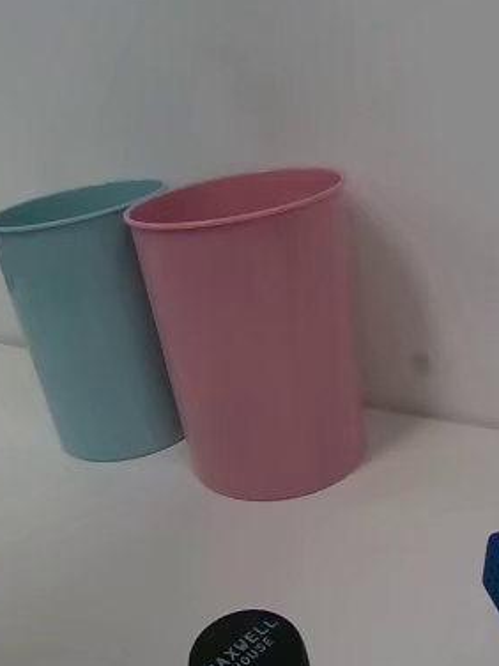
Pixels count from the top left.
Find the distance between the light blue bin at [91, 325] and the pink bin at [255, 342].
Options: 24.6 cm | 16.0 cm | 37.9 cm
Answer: 16.0 cm
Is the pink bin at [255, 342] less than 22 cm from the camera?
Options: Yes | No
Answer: No
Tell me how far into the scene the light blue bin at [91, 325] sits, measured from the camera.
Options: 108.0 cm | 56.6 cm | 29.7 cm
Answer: 56.6 cm
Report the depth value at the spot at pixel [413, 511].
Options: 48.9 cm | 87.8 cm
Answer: 48.9 cm
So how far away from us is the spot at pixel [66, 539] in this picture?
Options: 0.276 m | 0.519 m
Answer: 0.519 m
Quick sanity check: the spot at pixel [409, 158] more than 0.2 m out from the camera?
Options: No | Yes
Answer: Yes
